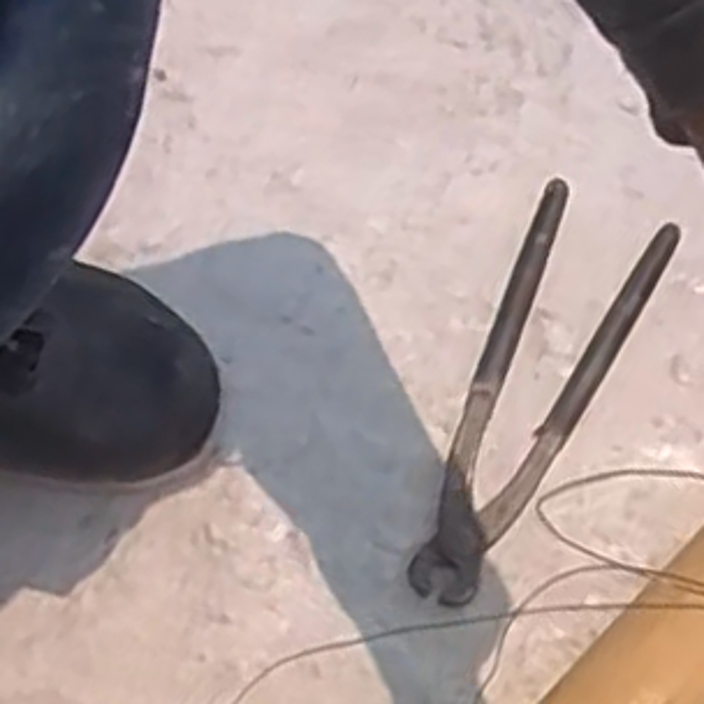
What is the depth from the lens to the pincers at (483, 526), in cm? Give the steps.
Edges: (567, 191), (410, 586)
Actual size parallel to the image plane ≈ 20.5 cm
Size in pixels = sqrt((567 - 410)^2 + (586 - 191)^2) = 425 px
Focal length ≈ 1310 px
Distance = focal length * actual size / size in pixels = 1310 * 20.5 / 425 = 63.2 cm
